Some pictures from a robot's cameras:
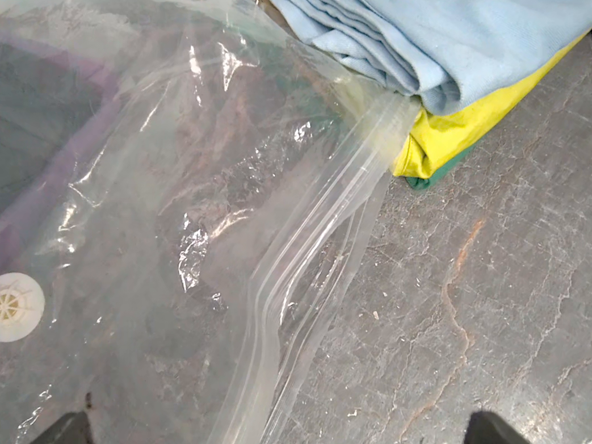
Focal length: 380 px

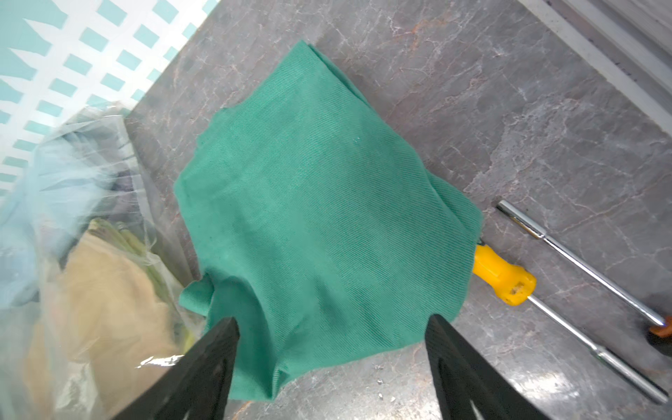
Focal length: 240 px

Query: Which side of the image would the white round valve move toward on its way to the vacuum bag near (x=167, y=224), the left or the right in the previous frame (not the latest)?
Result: right
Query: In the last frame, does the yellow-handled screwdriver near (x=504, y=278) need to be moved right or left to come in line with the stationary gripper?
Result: left
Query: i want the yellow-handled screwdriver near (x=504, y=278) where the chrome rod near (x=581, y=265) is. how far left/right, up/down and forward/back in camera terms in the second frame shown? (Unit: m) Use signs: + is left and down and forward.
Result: -0.051, -0.009, -0.003
